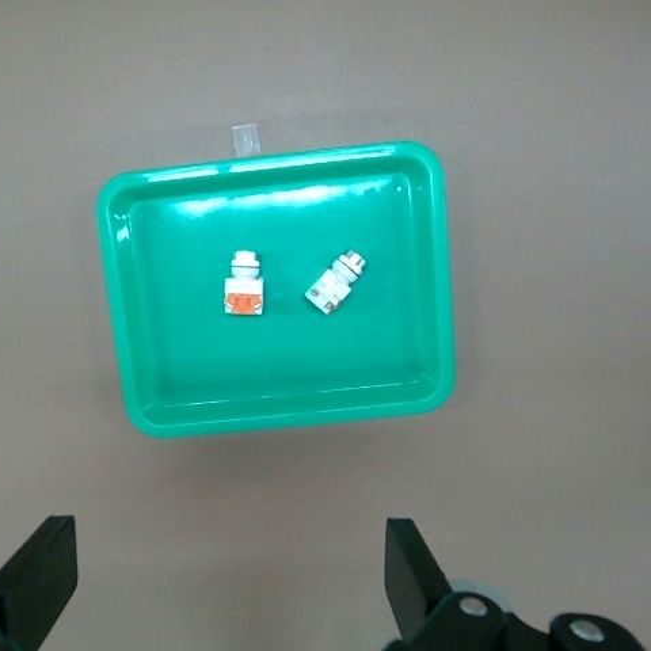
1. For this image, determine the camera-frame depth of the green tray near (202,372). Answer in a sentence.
Seen from the camera, the green tray near (202,372) lies at a depth of 21.8 inches.
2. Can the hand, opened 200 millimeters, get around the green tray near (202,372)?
Nope
